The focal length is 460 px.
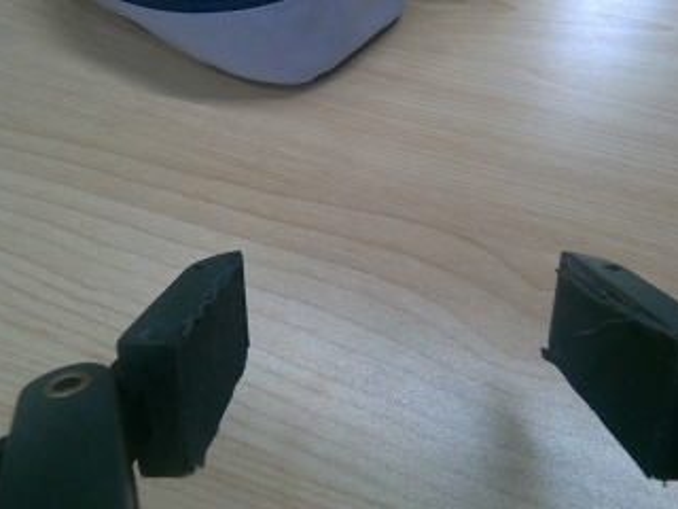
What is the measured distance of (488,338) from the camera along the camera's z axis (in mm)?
134

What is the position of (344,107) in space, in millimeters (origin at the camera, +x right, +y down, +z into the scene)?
(3, -63, 198)

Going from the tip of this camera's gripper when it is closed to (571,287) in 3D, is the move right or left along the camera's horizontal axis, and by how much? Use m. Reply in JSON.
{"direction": "right", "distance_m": 0.030}

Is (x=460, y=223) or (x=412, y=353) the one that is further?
(x=460, y=223)

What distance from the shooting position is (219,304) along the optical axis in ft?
0.269

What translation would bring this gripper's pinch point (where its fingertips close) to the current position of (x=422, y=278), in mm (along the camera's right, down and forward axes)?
(13, 1, 35)

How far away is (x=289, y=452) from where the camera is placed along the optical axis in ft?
0.400

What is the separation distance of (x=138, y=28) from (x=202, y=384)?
243 millimetres

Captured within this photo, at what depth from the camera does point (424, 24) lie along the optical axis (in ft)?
0.745

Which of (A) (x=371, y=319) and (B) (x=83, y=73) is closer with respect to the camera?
(A) (x=371, y=319)

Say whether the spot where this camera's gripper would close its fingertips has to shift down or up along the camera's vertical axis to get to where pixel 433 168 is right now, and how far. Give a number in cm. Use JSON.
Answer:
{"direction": "up", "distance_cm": 3.9}

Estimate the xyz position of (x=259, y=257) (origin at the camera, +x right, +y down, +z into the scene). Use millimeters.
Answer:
(-27, 1, 158)

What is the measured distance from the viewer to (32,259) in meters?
0.168

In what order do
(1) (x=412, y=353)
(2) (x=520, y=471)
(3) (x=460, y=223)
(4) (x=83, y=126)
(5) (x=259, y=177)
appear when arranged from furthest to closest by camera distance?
(4) (x=83, y=126) > (5) (x=259, y=177) > (3) (x=460, y=223) > (1) (x=412, y=353) > (2) (x=520, y=471)

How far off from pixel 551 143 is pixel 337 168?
0.272ft

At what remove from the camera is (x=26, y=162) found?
0.199 m

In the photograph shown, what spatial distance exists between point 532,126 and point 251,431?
151 millimetres

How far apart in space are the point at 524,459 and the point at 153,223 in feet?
0.469

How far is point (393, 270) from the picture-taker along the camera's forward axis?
0.150 metres

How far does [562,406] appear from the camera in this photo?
121 mm

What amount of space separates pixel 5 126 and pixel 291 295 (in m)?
0.167

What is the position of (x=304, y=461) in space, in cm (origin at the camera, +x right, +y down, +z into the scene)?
(-0.9, 5.4, 12.1)

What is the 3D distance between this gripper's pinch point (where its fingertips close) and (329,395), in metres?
0.041

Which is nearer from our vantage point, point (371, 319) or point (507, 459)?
point (507, 459)

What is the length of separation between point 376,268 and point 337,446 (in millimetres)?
56

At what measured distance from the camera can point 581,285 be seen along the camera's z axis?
0.083 meters

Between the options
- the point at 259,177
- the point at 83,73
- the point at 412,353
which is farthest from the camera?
the point at 83,73
